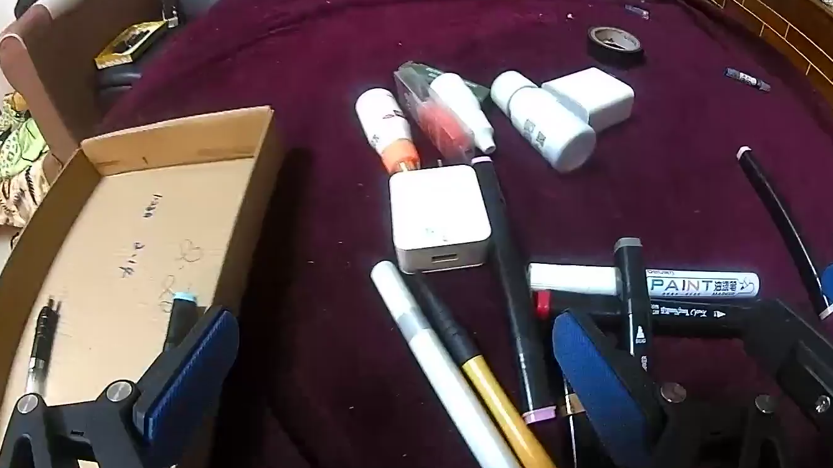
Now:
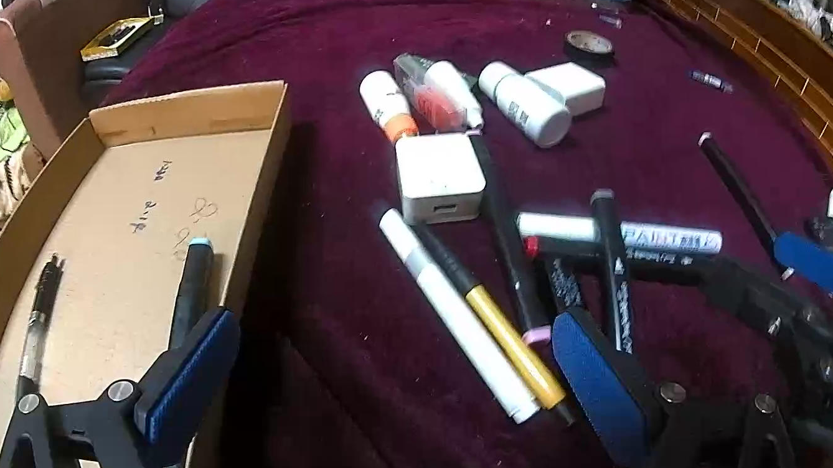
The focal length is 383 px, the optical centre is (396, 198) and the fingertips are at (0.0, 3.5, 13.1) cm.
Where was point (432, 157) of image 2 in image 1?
[431, 196]
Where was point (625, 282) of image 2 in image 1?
[648, 347]
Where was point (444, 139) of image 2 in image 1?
[445, 173]
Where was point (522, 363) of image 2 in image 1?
[519, 446]
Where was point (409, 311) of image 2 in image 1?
[399, 380]
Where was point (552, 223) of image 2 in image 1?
[568, 273]
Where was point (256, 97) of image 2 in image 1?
[239, 125]
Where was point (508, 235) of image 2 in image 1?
[516, 293]
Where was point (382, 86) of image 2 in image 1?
[379, 106]
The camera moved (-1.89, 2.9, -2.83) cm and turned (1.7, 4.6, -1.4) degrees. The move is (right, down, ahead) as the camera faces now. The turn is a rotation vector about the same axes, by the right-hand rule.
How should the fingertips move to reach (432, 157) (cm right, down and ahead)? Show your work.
Same point in image 1: (431, 196)
Lens distortion: small
With the camera's turn undone = (431, 196) rotated by (-1.7, -4.6, 1.4) degrees = (400, 208)
Parallax in y = 208 - 157 = 51 px
Pixels from centre = 208 - 198 = 10 px
Depth = (focal length * move down - pixels from centre * move ahead) / parallax = (383 * 2.9 - 10 * (-2.83)) / 51 = (1110.7 - (-28.3)) / 51 = 1139 / 51 = 22.3 cm
Right of the camera = (x - centre x) * depth / focal length = (432 - 396) * 22.3 / 383 = 2.1 cm
Down from the camera = (y - centre y) * depth / focal length = (157 - 198) * 22.3 / 383 = -2.4 cm
Offset = (right, down, depth) - fingertips = (2.1, -2.4, 22.3) - (0.0, 3.5, 13.1) = (2.1, -5.9, 9.2) cm
Would the fingertips close on that exact spot? no
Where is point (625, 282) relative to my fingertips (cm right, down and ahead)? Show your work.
Same point in image 1: (648, 347)
Lens distortion: too large to triangulate
Depth by eye ≈ 15.6 cm
Right of the camera ≈ 11.0 cm
Down from the camera ≈ 4.0 cm
Offset = (right, down, depth) - fingertips = (11.0, 4.0, 15.6) - (0.0, 3.5, 13.1) = (11.0, 0.5, 2.5) cm
Would the fingertips close on that exact spot? no
